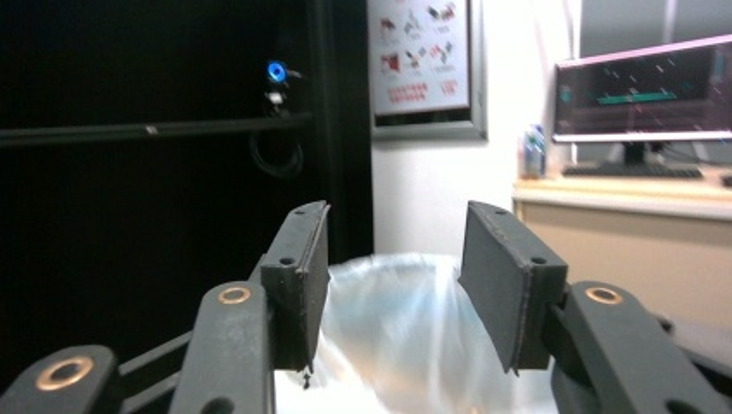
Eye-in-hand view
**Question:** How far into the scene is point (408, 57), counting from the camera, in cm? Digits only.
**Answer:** 165

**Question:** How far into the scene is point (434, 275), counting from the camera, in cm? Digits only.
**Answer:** 37

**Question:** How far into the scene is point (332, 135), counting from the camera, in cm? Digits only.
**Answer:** 173

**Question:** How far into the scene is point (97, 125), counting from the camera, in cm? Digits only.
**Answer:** 116

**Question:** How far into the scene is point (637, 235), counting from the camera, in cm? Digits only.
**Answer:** 122

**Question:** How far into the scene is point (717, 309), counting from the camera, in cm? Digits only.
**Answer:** 112

